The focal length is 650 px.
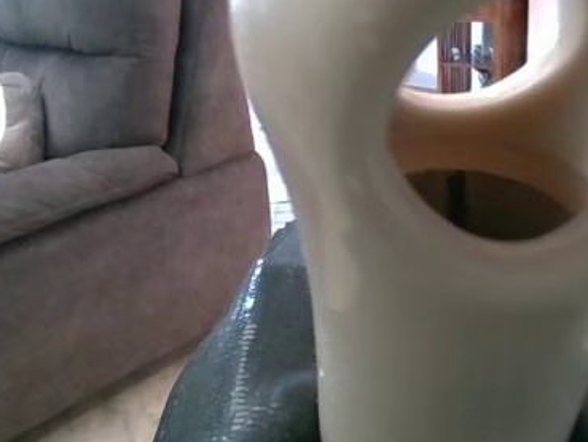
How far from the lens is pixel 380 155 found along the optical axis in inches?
2.40

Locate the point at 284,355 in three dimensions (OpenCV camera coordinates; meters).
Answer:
(-0.001, 0.013, 0.063)

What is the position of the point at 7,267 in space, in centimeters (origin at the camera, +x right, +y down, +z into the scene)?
(-42.2, 6.7, 100.8)

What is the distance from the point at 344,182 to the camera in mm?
62

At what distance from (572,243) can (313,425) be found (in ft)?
0.10

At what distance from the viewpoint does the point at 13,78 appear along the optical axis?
122.5 centimetres

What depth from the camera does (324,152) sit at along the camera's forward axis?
0.06 m

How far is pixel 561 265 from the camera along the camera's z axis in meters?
0.06

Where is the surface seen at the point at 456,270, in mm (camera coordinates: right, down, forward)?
(15, 4, 59)

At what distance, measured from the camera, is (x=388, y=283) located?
59 mm

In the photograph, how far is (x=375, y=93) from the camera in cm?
5.9

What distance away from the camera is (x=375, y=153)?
61mm

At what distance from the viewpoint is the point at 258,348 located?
6.4cm
